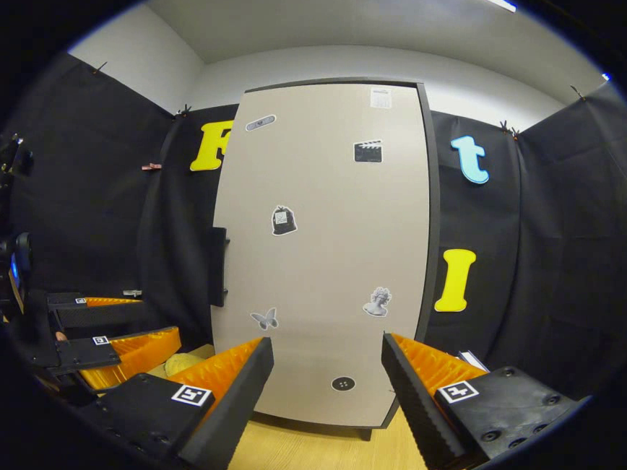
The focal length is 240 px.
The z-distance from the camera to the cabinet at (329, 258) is 31.7cm.
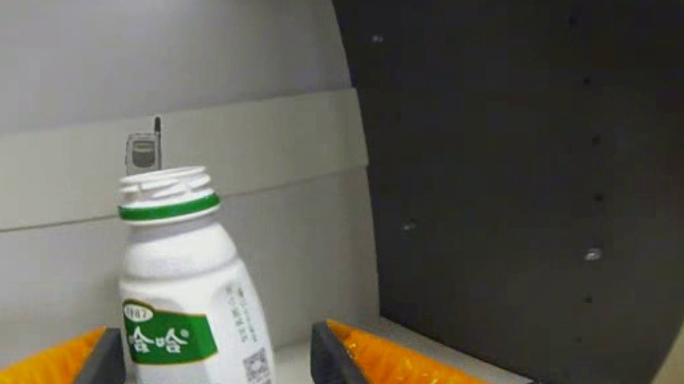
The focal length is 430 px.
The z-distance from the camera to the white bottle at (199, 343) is 14.8cm.
